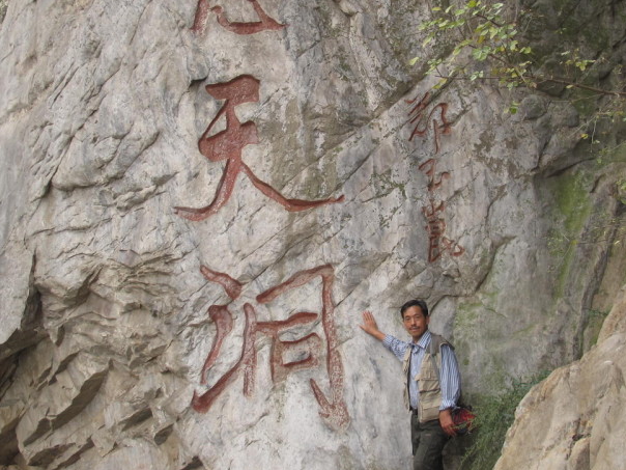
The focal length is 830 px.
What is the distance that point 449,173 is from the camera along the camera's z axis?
6329mm

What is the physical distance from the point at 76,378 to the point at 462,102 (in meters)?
3.96

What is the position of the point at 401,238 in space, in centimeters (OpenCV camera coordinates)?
(66, 2, 620)

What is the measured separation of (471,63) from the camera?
21.0 ft

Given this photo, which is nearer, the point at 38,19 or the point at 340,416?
the point at 340,416

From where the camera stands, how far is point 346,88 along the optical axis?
645 cm

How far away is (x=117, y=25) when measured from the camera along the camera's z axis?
6.88m

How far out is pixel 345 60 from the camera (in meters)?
6.51

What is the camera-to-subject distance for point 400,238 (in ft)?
20.4

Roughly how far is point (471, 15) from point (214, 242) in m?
2.52

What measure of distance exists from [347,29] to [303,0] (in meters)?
0.42

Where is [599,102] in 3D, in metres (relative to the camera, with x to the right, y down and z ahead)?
(2.30, -1.07, 6.62)

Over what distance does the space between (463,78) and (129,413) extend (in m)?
3.78

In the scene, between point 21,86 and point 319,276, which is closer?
point 319,276

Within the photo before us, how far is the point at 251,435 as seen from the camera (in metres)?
6.07

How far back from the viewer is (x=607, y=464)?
3534 mm

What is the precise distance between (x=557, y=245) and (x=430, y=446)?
6.26 ft

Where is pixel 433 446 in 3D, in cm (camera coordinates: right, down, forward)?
(78, 137, 540)

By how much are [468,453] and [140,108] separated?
143 inches

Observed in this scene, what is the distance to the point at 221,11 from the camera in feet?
21.8
